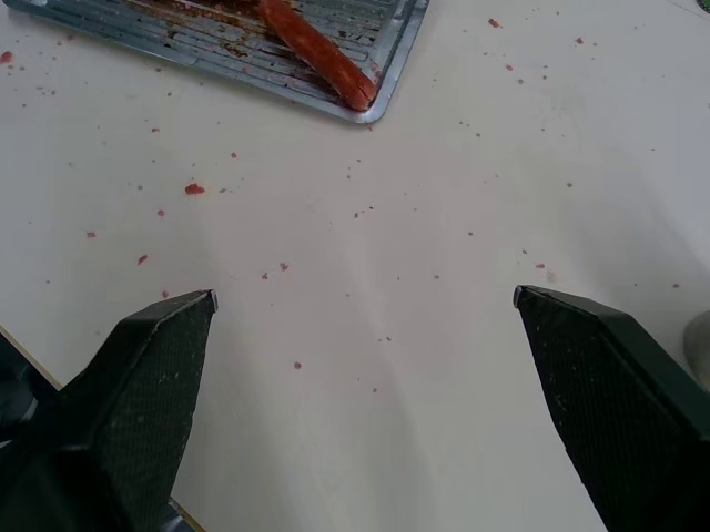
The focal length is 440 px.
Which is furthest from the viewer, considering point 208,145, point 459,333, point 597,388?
point 208,145

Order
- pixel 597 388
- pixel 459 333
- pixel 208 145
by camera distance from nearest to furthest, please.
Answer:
pixel 597 388
pixel 459 333
pixel 208 145

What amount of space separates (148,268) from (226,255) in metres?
0.04

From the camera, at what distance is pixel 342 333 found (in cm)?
20.7

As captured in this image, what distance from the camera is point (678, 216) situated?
0.24 m

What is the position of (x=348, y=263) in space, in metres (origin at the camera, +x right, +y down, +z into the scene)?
(0.001, -0.001, 0.220)

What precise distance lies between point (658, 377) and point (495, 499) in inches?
5.67

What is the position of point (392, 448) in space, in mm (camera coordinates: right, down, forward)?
(19, 80, 189)

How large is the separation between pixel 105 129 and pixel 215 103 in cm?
6.2

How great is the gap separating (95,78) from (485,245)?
0.795ft

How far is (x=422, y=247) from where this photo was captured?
0.735 ft

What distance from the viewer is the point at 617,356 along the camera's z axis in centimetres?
6.8

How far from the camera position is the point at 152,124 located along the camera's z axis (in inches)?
9.68

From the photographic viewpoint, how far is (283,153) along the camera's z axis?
24.2cm

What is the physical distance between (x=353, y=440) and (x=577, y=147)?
20.4 cm

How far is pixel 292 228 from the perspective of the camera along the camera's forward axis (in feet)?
0.74

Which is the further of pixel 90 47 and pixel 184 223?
pixel 90 47

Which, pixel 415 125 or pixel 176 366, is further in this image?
pixel 415 125

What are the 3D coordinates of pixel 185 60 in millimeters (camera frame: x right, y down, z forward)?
(-96, -122, 258)

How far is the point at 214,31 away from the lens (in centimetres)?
26.9

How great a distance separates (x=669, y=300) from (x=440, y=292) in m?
0.12

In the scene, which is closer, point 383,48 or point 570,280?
point 570,280

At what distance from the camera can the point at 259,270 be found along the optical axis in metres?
0.22
